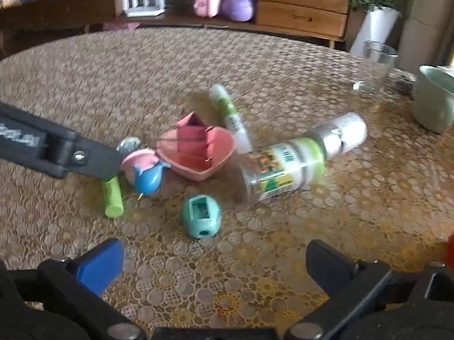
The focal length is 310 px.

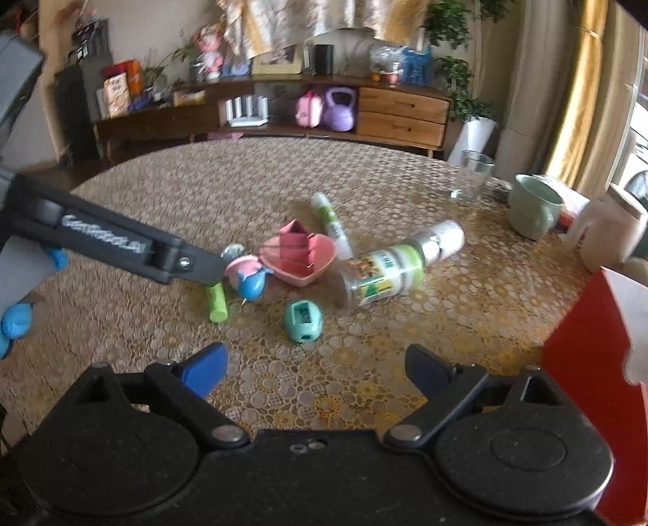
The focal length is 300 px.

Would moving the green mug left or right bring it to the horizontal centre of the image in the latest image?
left

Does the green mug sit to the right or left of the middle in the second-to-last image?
right

